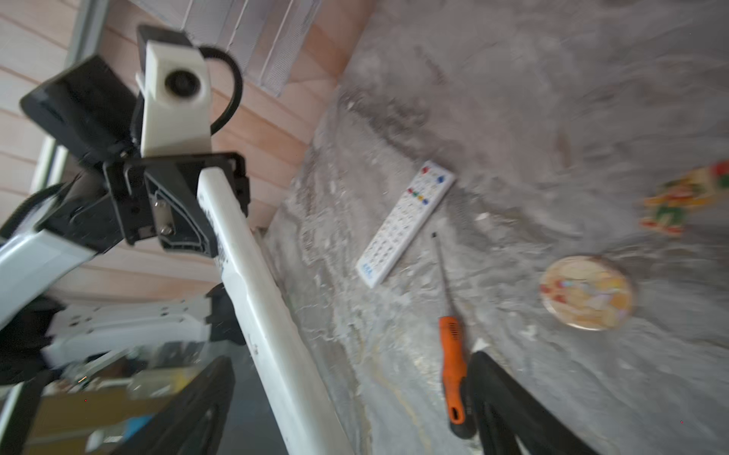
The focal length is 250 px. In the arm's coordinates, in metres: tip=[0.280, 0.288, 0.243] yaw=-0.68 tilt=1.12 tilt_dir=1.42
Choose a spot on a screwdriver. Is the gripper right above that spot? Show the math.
Screwdriver: at (452, 335)
Where the gripper would land: (520, 352)
Error right in the picture ≈ -0.056 m
Error up in the picture ≈ 0.015 m
Picture right, in the arm's axes = (cos(yaw), sin(yaw)) = (cos(-0.68), sin(-0.68)) = (0.778, -0.629)
Picture up, in the arm's axes = (-sin(yaw), cos(yaw)) = (0.629, 0.778)
Move = error right × picture right + error up × picture up = -0.056 × (0.778, -0.629) + 0.015 × (0.629, 0.778) = (-0.034, 0.047) m
New position = tip + move = (0.280, 0.288) + (-0.034, 0.047) = (0.246, 0.335) m
Length of the move = √((-0.034)² + 0.047²) = 0.058 m
Lined up (within 0.02 m)? 0.058 ≥ 0.02, so no
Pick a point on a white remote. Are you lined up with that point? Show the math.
White remote: at (426, 190)
Where the gripper would land: (520, 352)
Error right in the picture ≈ -0.060 m
Error up in the picture ≈ 0.183 m
Picture right, in the arm's axes = (cos(yaw), sin(yaw)) = (cos(-0.68), sin(-0.68)) = (0.778, -0.629)
Picture up, in the arm's axes = (-sin(yaw), cos(yaw)) = (0.629, 0.778)
Move = error right × picture right + error up × picture up = -0.060 × (0.778, -0.629) + 0.183 × (0.629, 0.778) = (0.068, 0.180) m
New position = tip + move = (0.280, 0.288) + (0.068, 0.180) = (0.348, 0.468) m
Length of the move = √(0.068² + 0.180²) = 0.192 m
Lined up (within 0.02 m)? 0.192 ≥ 0.02, so no
